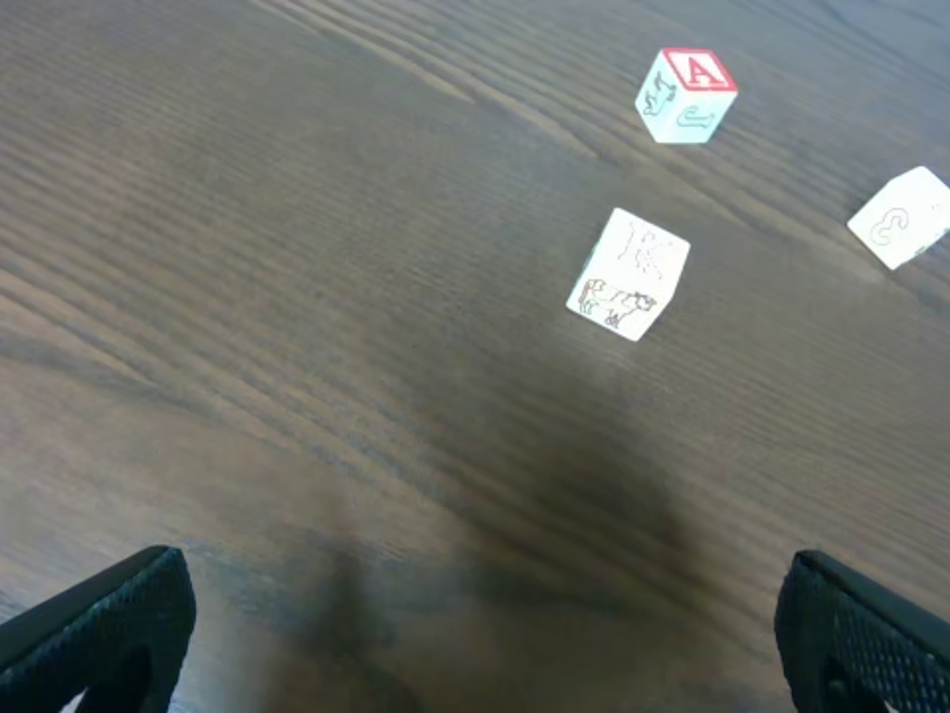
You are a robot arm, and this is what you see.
### If the block near (630, 274) were slid straight up to the top edge of the photo, would it still be in the right half?
yes

### If I rotate the picture 90 degrees clockwise, is the gripper above or below the block near (630, 274)?
above

### Is the cube near (917, 208) closest to the left or right edge of the photo?
right

